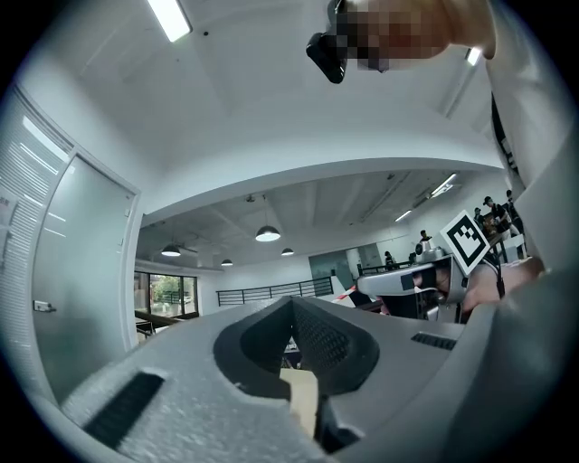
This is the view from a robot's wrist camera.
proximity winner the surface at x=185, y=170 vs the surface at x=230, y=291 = The surface at x=185, y=170.
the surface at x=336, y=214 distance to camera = 588 cm.
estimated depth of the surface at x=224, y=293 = 656 cm.
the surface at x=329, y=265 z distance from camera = 676 cm.
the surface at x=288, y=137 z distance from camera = 126 cm.
